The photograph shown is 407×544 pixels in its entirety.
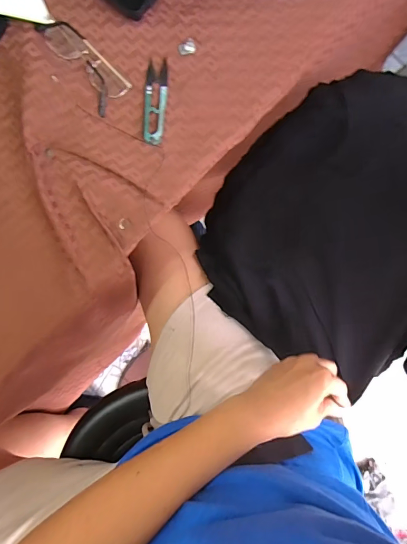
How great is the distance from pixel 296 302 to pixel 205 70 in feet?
0.99

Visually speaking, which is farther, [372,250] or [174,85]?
[372,250]

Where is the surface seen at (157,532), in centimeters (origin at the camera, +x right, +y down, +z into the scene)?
(-3.8, 21.2, 30.2)

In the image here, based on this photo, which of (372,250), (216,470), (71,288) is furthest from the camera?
(372,250)

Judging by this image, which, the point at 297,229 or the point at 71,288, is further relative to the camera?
the point at 297,229

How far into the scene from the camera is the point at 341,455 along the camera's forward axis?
0.44 m

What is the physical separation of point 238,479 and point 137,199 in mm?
301

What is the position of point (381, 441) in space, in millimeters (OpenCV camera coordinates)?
(482, 457, 1001)

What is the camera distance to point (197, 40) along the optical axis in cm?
43.3

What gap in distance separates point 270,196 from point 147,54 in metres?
0.23

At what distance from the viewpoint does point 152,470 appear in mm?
315

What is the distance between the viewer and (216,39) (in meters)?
0.43

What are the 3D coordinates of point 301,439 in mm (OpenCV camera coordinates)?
(111, 189, 418)

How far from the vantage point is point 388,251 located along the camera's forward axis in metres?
0.47

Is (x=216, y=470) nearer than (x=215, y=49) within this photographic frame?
Yes

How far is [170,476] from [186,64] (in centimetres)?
43.0

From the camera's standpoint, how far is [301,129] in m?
0.54

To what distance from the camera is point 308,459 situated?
40.6 cm

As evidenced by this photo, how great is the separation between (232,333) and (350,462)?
208mm

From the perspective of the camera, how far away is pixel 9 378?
40.1cm

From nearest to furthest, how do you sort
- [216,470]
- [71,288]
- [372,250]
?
[216,470], [71,288], [372,250]

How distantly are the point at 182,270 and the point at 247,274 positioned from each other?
0.296 feet

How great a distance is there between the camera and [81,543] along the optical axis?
0.884 feet
